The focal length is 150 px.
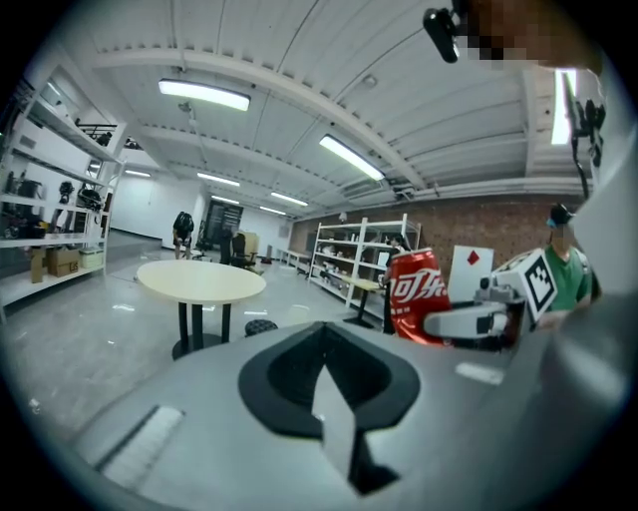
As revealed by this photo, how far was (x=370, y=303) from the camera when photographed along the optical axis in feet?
9.577

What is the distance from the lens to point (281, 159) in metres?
2.862

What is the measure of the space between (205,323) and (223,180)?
136.83 inches

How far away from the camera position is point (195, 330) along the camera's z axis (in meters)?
0.734

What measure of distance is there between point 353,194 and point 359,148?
1.333 metres

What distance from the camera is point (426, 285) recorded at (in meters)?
0.137

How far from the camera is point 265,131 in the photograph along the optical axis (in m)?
2.008

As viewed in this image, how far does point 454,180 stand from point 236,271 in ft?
11.807

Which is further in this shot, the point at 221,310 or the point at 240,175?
the point at 240,175

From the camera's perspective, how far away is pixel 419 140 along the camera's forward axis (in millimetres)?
1574

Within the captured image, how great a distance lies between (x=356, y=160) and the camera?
190.1cm

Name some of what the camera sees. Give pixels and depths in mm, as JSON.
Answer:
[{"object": "can", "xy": [418, 294], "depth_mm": 141}]

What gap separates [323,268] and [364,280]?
1798mm

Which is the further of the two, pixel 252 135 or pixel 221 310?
pixel 252 135

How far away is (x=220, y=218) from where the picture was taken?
15.024 ft

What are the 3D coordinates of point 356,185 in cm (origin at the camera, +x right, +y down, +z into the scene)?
(83.8, -144.6, 327.6)

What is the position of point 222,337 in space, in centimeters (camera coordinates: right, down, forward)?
(-88.3, 82.0, 110.2)

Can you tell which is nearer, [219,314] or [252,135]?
[219,314]
